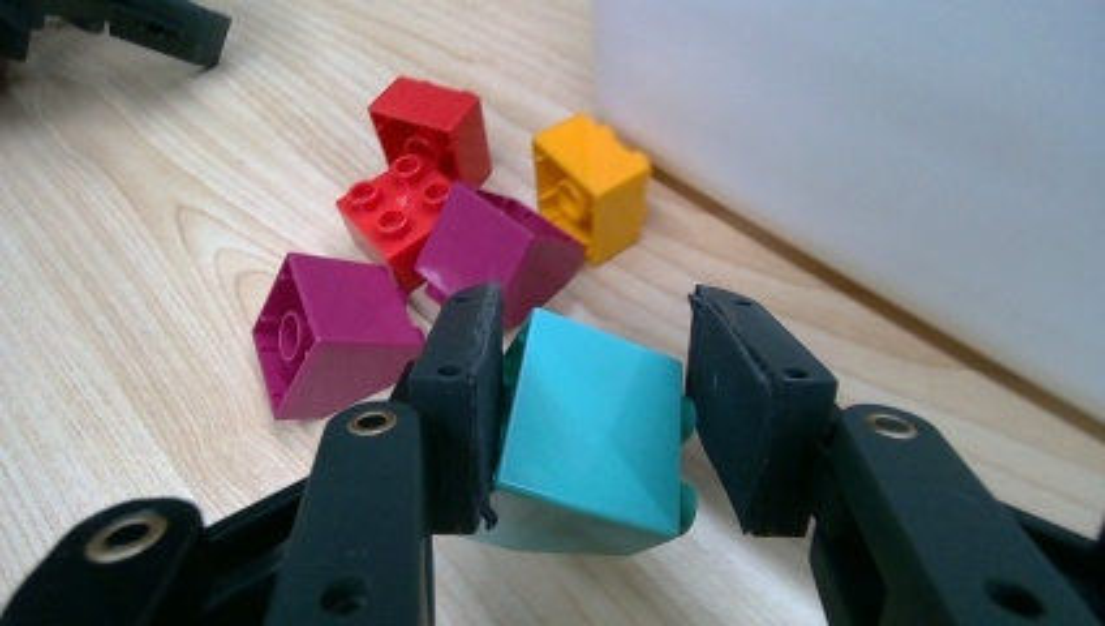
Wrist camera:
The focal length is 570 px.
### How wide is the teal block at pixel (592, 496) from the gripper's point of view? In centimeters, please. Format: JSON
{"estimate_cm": 2.8}

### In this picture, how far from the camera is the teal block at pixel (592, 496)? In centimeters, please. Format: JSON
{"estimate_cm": 8.3}

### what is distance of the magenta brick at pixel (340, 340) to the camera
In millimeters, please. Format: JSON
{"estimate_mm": 135}

